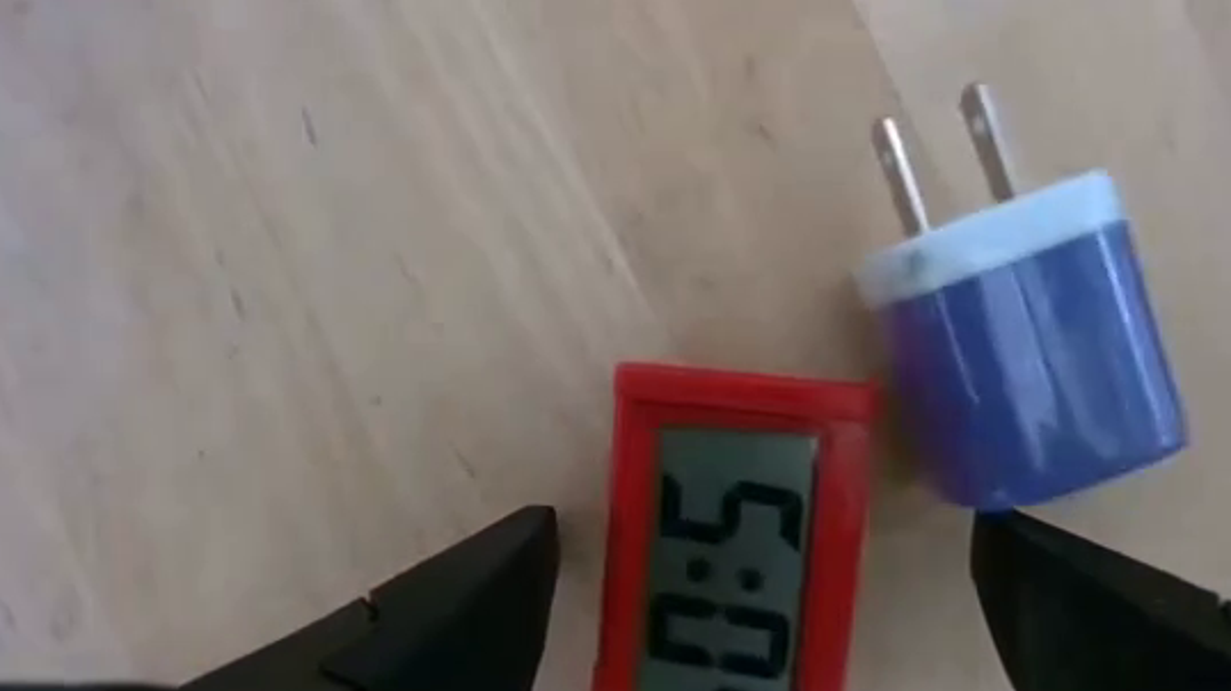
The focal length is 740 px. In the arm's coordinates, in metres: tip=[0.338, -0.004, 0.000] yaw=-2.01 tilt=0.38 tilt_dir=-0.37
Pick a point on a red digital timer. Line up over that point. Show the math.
Red digital timer: at (721, 612)
Spot straight below the gripper: (762, 531)
Offset right in the image ≈ -0.006 m
Offset up in the image ≈ -0.010 m
Image right, in the arm's axes = (cos(yaw), sin(yaw)) = (cos(-2.01), sin(-2.01)) = (-0.425, -0.905)
Image up, in the arm's axes = (-sin(yaw), cos(yaw)) = (0.905, -0.425)
Move = offset right × image right + offset up × image up = -0.006 × (-0.425, -0.905) + (-0.010) × (0.905, -0.425) = (-0.007, 0.010) m
Goal = tip + move = (0.338, -0.004) + (-0.007, 0.010) = (0.331, 0.006) m
Length of the move = √((-0.007)² + 0.010²) = 0.012 m
Lined up before moving (within 0.02 m)? 0.012 < 0.02, so yes
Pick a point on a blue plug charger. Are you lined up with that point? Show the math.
Blue plug charger: at (1019, 337)
Spot straight below the gripper: (762, 531)
Offset right in the image ≈ 0.028 m
Offset up in the image ≈ 0.027 m
Image right, in the arm's axes = (cos(yaw), sin(yaw)) = (cos(-2.01), sin(-2.01)) = (-0.425, -0.905)
Image up, in the arm's axes = (-sin(yaw), cos(yaw)) = (0.905, -0.425)
Move = offset right × image right + offset up × image up = 0.028 × (-0.425, -0.905) + 0.027 × (0.905, -0.425) = (0.013, -0.037) m
Goal = tip + move = (0.338, -0.004) + (0.013, -0.037) = (0.351, -0.041) m
Length of the move = √(0.013² + (-0.037)²) = 0.039 m
Lined up (within 0.02 m)? 0.039 ≥ 0.02, so no
